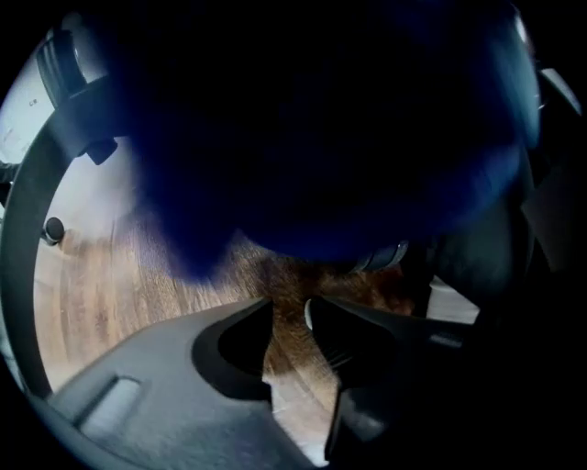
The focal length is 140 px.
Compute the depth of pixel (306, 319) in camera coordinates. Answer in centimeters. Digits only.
10.4
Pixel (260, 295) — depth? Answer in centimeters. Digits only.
10.8
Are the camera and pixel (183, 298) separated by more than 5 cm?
Yes
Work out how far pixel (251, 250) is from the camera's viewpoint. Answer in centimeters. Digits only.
12.3
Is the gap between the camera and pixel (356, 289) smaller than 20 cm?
Yes
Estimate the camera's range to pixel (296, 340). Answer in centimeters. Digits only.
9.6
